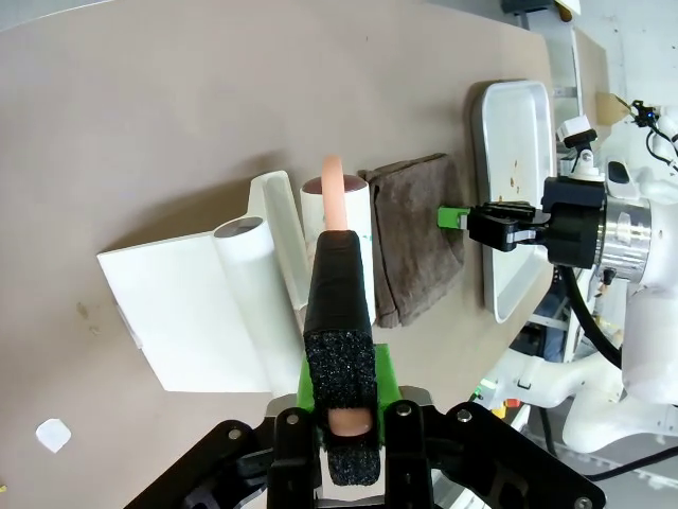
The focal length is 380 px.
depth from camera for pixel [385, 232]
353 mm
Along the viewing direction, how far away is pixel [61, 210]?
168 mm
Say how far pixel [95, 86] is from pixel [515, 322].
773 mm
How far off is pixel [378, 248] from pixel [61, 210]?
262 mm
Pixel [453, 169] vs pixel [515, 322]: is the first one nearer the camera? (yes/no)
yes
